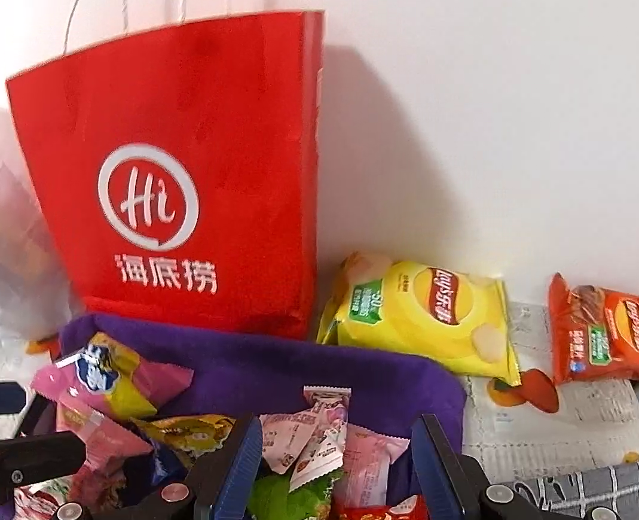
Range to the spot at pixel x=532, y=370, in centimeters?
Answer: 31.5
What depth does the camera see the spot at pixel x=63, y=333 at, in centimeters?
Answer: 28.0
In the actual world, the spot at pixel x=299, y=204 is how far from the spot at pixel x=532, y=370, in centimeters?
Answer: 28.3
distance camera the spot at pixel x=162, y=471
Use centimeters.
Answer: 19.7
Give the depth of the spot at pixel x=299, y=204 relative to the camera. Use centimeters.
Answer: 22.1
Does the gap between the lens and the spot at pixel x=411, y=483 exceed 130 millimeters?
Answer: Yes.
